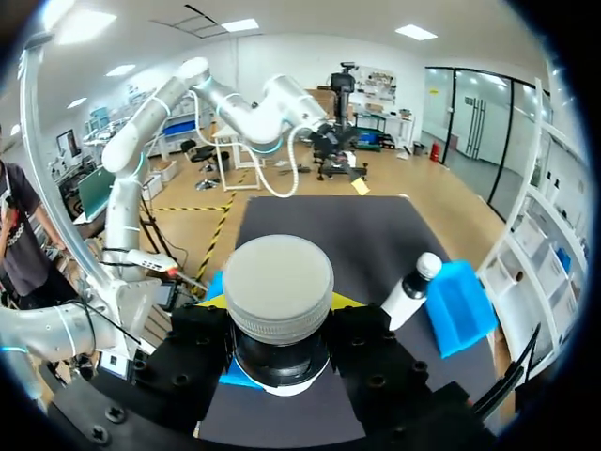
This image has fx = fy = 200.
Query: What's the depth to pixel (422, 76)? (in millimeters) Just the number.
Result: 2983
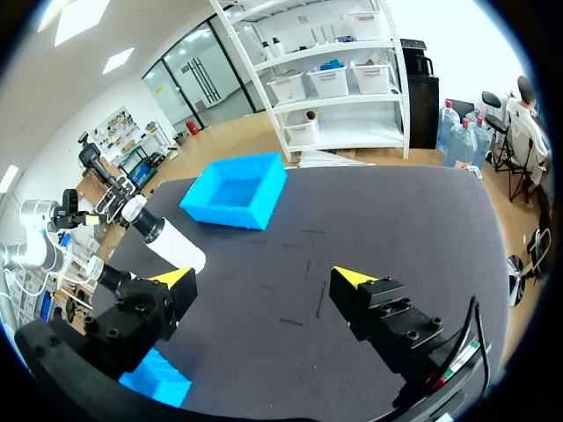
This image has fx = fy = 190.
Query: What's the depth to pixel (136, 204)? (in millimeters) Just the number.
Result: 248
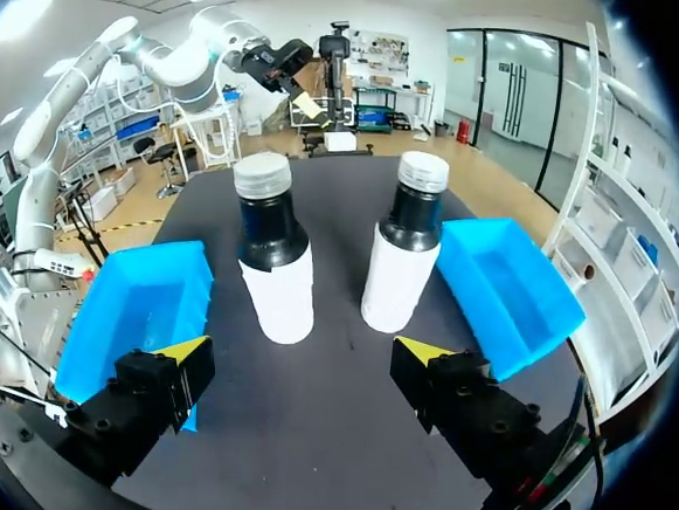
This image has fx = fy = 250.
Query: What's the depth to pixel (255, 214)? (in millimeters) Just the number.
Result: 158
